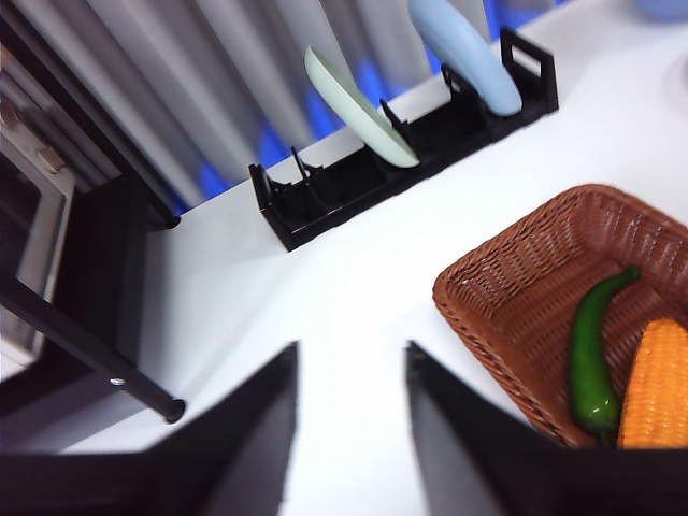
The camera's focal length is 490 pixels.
Q: I want to know how far the corn is from the camera. Report lengths in centimetres. Just the number. Don't guess: give "not visible" if it isn't shown.
A: 33.9
Q: Find the basket and give the pixel. Don't guess: give "not visible" if it isn't shown.
A: (516,273)
Q: depth of the green cucumber
Report lengths in centimetres. Just the number. Don't guess: give "not visible" if it isn't shown.
A: 39.0
